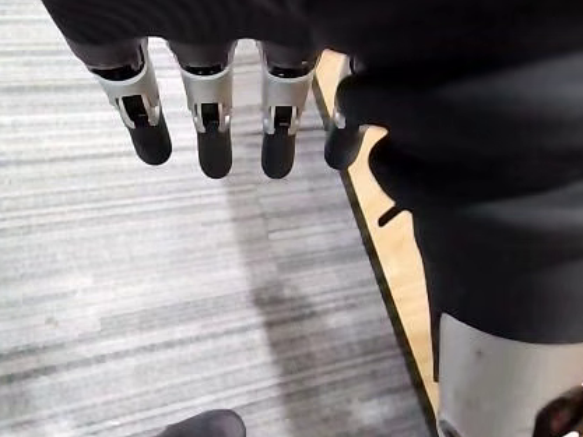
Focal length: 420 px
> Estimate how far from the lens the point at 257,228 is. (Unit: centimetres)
~64.8 centimetres
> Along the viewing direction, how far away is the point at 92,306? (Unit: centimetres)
~53.7 centimetres
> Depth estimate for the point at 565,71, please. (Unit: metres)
~0.049 metres
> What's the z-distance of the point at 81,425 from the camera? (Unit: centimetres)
~47.5 centimetres
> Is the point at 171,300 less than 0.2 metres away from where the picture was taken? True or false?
false
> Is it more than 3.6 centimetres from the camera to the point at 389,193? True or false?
true
